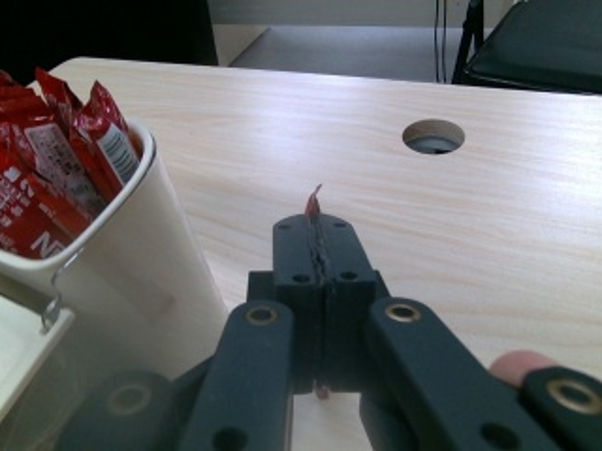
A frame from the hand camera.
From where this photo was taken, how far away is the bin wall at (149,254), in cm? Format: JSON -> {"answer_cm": 15.1}
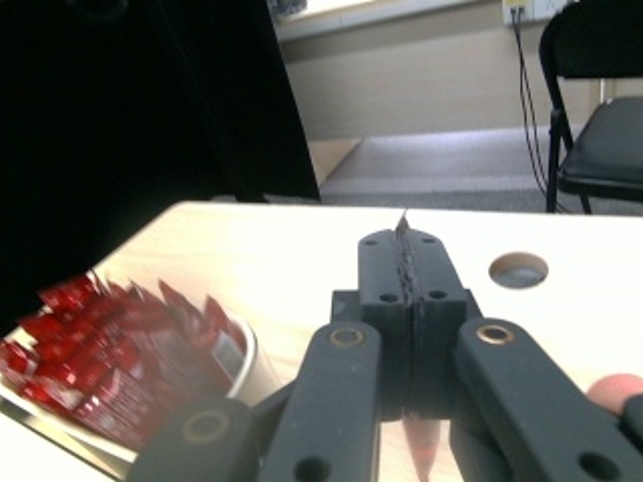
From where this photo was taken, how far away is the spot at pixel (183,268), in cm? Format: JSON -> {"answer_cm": 56.7}
